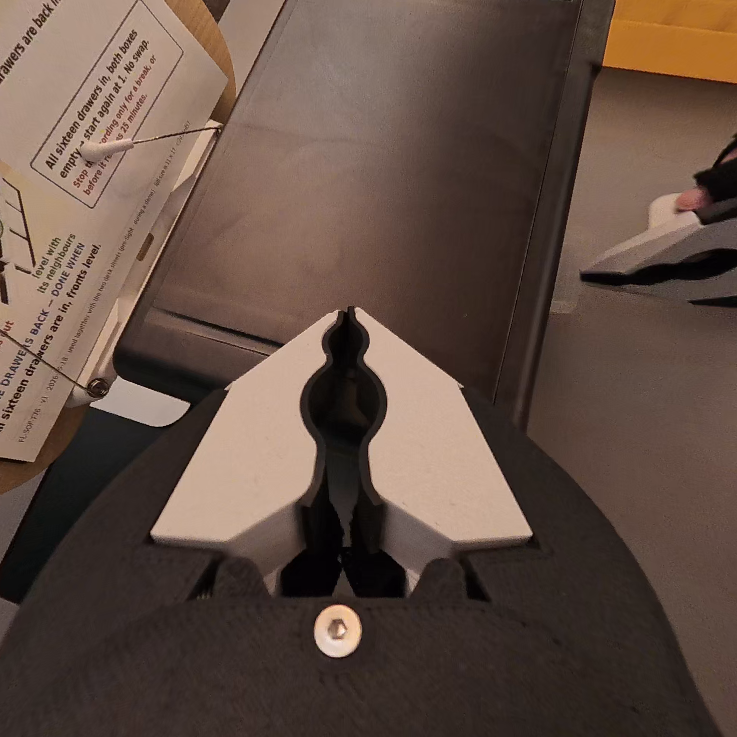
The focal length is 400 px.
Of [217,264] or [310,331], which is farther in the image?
[217,264]

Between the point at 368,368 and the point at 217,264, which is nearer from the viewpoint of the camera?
the point at 368,368

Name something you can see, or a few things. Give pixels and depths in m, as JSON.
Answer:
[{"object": "grey table", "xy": [649, 546], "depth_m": 0.332}, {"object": "black cabinet", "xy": [389, 162], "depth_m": 0.173}, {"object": "printed instruction sheet", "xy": [26, 131], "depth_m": 0.188}]

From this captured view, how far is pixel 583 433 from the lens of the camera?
35.4 cm

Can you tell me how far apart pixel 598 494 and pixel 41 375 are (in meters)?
0.398

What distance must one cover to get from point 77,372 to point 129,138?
0.143m

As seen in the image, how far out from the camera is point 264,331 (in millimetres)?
155

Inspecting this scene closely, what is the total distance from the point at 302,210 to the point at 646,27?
467 millimetres

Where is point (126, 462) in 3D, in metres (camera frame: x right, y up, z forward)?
(-0.219, -0.083, 0.355)

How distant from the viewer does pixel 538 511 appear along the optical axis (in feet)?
0.233

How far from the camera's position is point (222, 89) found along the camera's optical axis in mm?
277

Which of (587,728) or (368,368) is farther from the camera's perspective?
(368,368)

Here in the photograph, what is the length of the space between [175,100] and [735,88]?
0.565 meters

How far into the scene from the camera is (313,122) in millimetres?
180

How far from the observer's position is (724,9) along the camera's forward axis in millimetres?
371

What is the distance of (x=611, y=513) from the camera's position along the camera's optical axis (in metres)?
0.339

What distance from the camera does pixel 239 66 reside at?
0.468 meters

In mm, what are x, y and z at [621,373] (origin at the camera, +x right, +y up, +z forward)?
(220, -2, 366)
